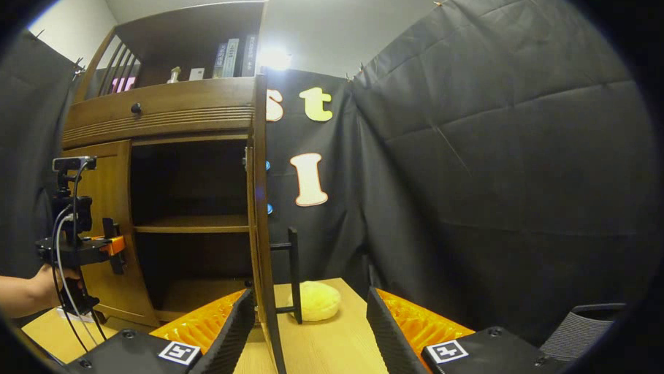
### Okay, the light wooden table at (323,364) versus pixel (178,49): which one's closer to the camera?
The light wooden table at (323,364)

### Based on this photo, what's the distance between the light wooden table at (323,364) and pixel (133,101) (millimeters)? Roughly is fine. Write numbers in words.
Eight hundred fifty-six millimetres

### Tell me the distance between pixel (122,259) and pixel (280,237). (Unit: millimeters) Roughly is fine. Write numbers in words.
Nine hundred seventeen millimetres

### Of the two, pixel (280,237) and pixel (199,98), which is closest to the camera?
Pixel (199,98)

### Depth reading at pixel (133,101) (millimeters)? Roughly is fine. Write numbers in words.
Three hundred seventy millimetres

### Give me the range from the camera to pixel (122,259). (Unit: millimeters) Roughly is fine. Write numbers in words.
Three hundred thirty-six millimetres

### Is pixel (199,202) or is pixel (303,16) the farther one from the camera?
Pixel (303,16)

